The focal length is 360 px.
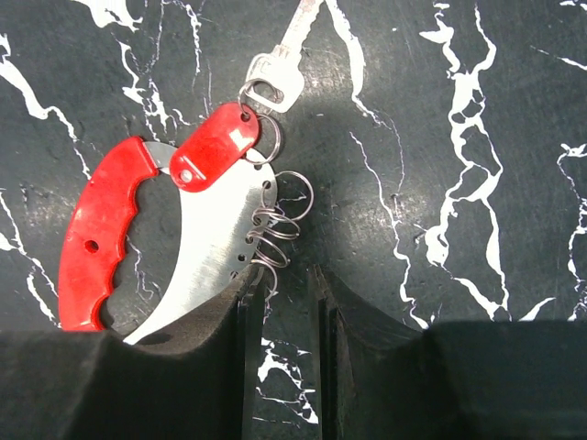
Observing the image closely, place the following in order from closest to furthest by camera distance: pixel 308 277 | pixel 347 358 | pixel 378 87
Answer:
pixel 347 358 < pixel 378 87 < pixel 308 277

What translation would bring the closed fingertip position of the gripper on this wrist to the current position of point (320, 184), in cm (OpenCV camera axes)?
(2.1, -3.5, 2.1)

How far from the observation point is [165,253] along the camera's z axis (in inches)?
7.23

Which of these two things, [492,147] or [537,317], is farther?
[537,317]

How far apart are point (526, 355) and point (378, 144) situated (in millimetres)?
142

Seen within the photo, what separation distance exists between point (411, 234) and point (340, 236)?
0.03m

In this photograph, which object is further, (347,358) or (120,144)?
(120,144)

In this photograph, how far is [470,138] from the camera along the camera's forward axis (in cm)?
16.2

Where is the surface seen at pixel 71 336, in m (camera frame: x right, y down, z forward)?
(-0.021, 0.011, 0.033)

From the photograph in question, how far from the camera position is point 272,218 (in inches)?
6.93

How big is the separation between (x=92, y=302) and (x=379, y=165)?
16.2 cm

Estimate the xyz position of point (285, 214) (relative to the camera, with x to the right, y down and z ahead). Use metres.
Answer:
(-0.004, -0.004, 0.176)

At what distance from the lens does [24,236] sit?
0.603ft

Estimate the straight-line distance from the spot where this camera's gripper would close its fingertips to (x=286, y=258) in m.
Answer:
0.03

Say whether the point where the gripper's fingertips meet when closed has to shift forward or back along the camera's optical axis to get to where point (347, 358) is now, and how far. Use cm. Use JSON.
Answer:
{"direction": "back", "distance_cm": 8.2}

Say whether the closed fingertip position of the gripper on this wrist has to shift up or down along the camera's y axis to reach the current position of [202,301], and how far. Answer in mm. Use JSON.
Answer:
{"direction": "down", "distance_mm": 24}

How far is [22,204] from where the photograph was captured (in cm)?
17.9

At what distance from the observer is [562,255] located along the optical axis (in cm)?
17.6

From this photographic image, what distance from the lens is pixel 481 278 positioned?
0.18m

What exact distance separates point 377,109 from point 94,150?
13.3 centimetres

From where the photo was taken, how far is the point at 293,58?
155 millimetres

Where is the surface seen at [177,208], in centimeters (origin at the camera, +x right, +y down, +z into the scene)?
(-5.7, -0.7, 17.7)

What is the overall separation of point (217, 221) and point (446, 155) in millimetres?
112

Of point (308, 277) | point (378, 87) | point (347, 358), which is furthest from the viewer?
point (308, 277)

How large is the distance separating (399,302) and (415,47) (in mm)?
121

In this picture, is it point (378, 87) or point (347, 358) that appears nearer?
point (347, 358)

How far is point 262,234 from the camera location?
17.8cm
